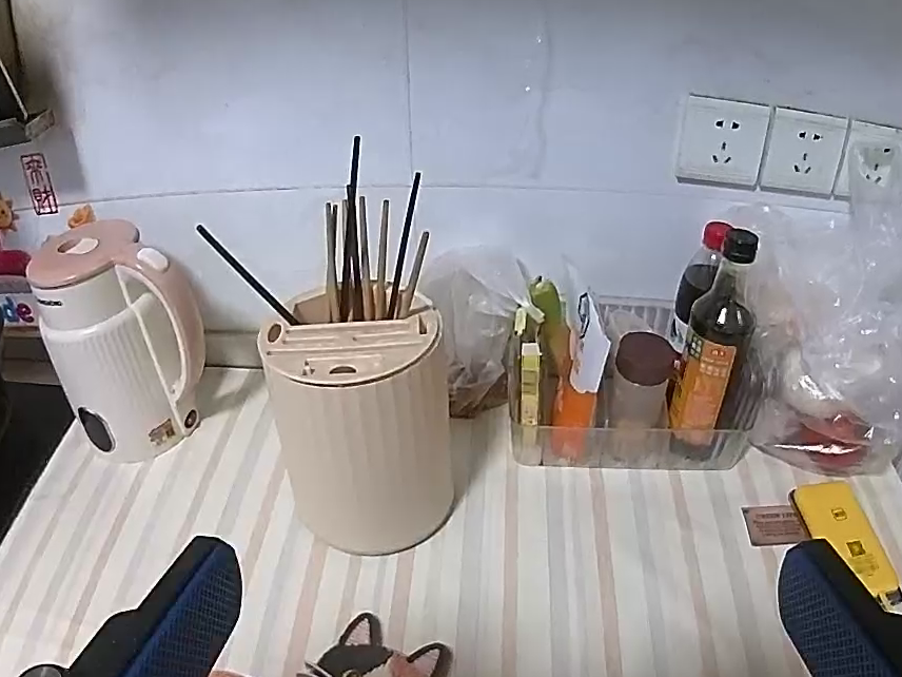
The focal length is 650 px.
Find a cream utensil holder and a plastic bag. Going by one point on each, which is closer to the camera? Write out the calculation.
Cream utensil holder: pixel (357, 394), depth ~ 45.3 cm
Plastic bag: pixel (474, 285), depth ~ 65.0 cm
Depths: 45.3 < 65.0
Closer: cream utensil holder
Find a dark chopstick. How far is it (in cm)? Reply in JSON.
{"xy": [393, 313], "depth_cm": 53.3}
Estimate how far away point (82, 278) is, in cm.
51.3
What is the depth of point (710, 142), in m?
0.599
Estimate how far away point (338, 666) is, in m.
0.478
